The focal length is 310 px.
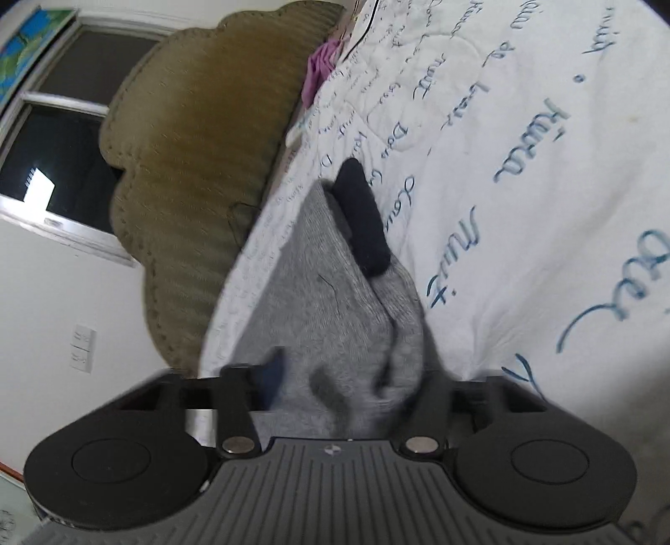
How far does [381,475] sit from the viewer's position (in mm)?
49

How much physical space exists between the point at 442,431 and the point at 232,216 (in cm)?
111.2

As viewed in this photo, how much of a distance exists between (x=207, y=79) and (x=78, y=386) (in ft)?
4.36

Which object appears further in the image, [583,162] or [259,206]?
[259,206]

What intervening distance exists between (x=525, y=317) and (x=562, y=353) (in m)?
0.02

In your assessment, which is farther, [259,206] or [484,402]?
[259,206]

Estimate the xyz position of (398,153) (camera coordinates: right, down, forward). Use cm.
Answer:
(4.5, -8.8, 19.6)

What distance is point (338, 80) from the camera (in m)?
0.41

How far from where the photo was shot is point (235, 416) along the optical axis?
6.7 centimetres

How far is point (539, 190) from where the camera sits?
3.52 inches

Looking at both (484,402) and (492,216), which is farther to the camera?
(492,216)

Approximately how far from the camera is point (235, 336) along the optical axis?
1.693 feet

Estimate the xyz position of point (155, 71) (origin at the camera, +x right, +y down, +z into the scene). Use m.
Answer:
(-0.754, -0.903, 0.942)

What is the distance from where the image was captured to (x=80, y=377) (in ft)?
2.75

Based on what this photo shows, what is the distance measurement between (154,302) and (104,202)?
1.558 ft

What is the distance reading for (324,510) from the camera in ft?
0.13

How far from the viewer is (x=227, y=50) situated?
42.00 inches

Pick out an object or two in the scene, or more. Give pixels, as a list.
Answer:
- grey garment (330, 319)
